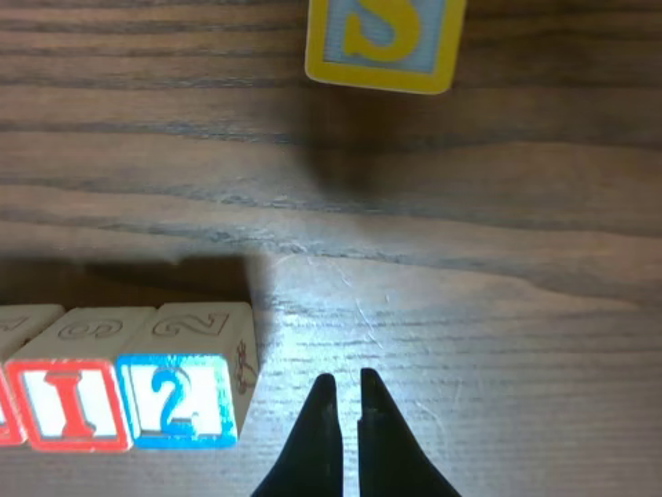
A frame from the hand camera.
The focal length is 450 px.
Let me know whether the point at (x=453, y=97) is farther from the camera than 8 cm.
Yes

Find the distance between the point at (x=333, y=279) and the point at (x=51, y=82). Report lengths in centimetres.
9.6 cm

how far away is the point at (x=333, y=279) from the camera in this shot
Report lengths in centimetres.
13.7 cm

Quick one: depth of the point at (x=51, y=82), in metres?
0.122 m

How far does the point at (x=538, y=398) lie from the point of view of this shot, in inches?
5.8 in

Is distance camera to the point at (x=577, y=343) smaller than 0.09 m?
No

